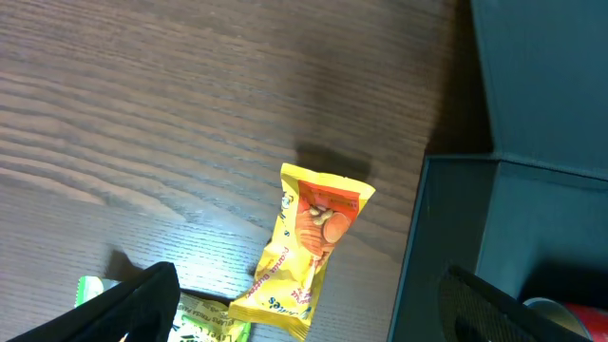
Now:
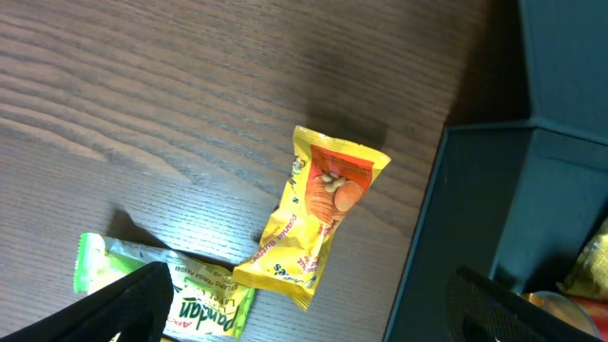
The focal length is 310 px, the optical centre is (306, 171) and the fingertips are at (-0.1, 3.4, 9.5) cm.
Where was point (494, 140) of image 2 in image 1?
[467, 169]
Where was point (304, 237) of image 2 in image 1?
[297, 269]
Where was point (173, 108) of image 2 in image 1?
[167, 151]
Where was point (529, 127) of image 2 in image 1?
[494, 160]
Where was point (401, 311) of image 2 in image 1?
[397, 336]
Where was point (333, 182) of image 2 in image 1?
[321, 215]
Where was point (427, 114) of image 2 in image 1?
[408, 143]
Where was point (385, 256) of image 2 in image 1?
[377, 283]
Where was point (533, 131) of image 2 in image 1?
[498, 163]
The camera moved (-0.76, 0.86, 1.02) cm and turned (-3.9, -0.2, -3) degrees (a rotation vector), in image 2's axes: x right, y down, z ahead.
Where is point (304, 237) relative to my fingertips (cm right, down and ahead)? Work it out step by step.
In image 1: (297, 269)
Lens distortion: small, but there's too little parallax to triangulate reliably
Depth ≈ 19.9 cm
Right of the camera = (x - centre x) · depth / focal length = (304 - 306) · 19.9 / 310 = -0.1 cm
Down from the camera = (y - centre y) · depth / focal length = (237 - 171) · 19.9 / 310 = 4.2 cm
Offset = (right, down, depth) - fingertips = (-0.1, 4.2, 19.9) - (-0.1, 3.4, 9.5) = (0.0, 0.8, 10.4) cm
Between the fingers? no
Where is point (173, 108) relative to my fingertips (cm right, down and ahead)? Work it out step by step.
In image 1: (167, 151)
Lens distortion: small
With the camera's turn undone = (167, 151) rotated by (3.9, 0.2, 3) degrees = (169, 122)
Parallax in y = 122 - 108 = 14 px
Pixels from centre = 122 - 171 = -49 px
Depth = (focal length · move down - pixels from centre · move ahead) / parallax = (310 · 0.86 - (-49) · 1.02) / 14 = (266.6 - (-49.98)) / 14 = 316.58 / 14 = 22.6 cm
Right of the camera = (x - centre x) · depth / focal length = (173 - 306) · 22.6 / 310 = -9.7 cm
Down from the camera = (y - centre y) · depth / focal length = (108 - 171) · 22.6 / 310 = -4.6 cm
Offset = (right, down, depth) - fingertips = (-9.7, -4.6, 22.6) - (-0.1, 3.4, 9.5) = (-9.6, -8.0, 13.1) cm
Between the fingers? no
